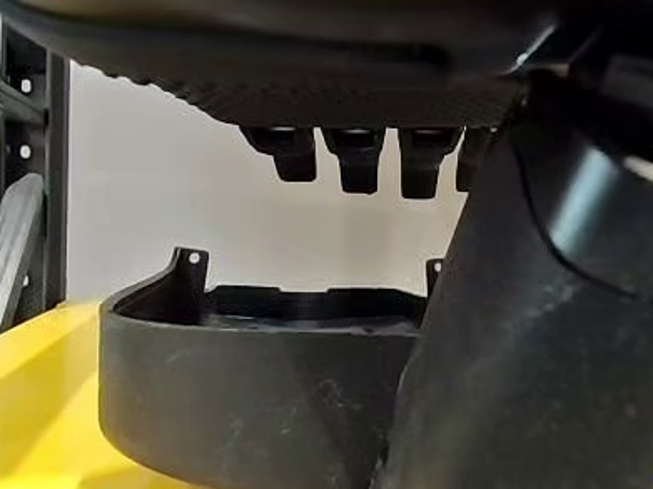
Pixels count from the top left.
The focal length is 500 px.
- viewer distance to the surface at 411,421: 8 cm
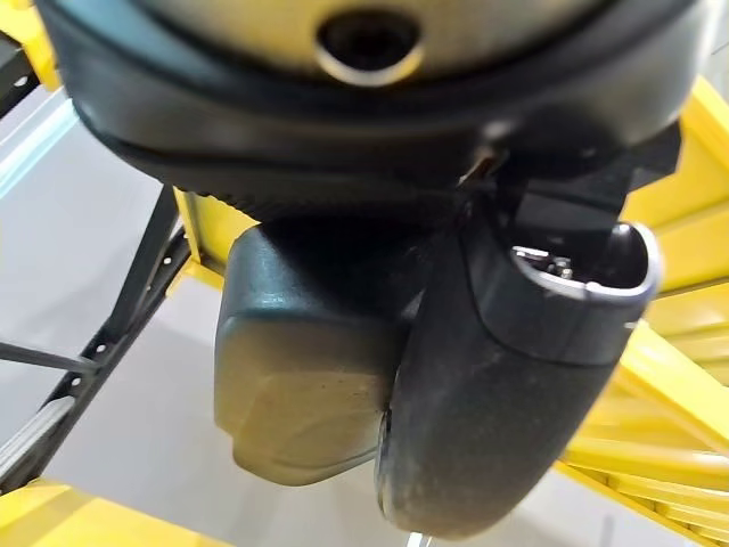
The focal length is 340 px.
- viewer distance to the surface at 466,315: 7 cm
